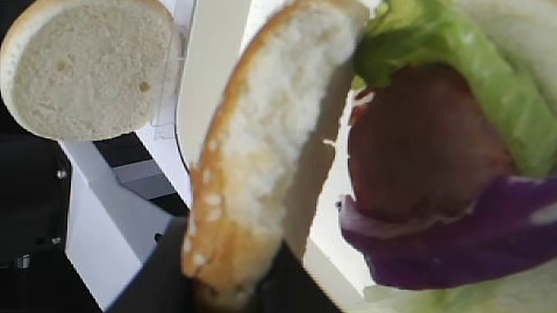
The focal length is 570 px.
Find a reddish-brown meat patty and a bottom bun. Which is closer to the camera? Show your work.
Reddish-brown meat patty: at (419, 150), depth ≈ 15.9 cm
Bottom bun: at (548, 68), depth ≈ 13.8 cm
Compare the depths: 13.8 < 15.9
Answer: bottom bun
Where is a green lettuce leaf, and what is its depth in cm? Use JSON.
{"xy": [455, 55], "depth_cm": 13.1}
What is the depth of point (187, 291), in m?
0.090
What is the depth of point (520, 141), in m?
0.130
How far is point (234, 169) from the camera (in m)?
0.089
